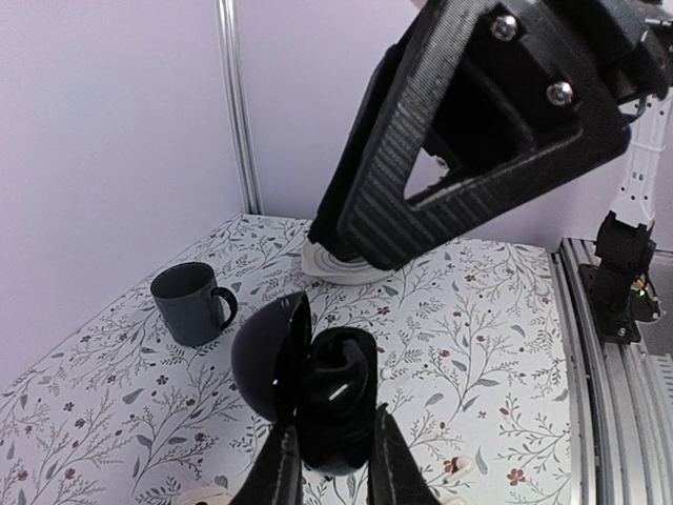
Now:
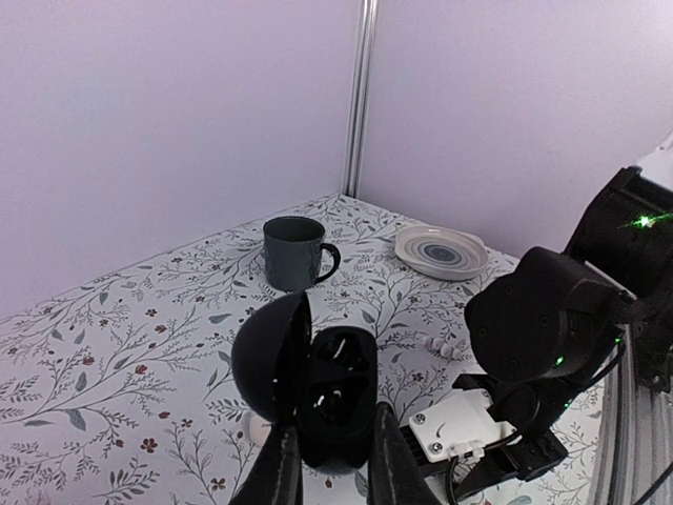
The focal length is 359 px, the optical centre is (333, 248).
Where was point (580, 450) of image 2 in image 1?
[552, 445]
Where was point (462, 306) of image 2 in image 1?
[386, 311]
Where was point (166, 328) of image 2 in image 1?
[85, 421]
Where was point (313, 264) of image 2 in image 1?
[213, 311]
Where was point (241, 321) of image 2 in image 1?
[154, 392]
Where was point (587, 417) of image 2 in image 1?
[552, 402]
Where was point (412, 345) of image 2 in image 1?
hidden
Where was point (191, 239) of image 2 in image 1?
[97, 310]
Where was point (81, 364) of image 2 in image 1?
[17, 481]
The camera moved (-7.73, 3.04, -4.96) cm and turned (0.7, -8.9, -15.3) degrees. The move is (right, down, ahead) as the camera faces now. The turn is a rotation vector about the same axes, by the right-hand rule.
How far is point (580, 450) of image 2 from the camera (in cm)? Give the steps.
In image 1: (552, 445)
Lens distortion: too large to triangulate
Depth by eye: about 28.8 cm
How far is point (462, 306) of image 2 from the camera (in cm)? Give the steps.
In image 1: (386, 311)
Lens distortion: too large to triangulate
Depth by eye: about 53.0 cm
